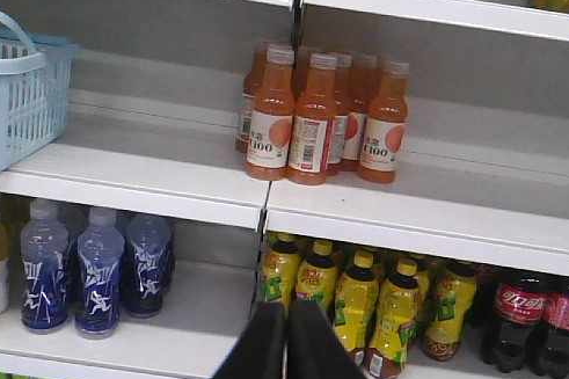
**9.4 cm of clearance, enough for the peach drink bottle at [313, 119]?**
Yes.

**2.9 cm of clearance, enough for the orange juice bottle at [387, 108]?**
No.

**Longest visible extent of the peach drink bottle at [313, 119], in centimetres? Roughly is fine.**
20 cm.

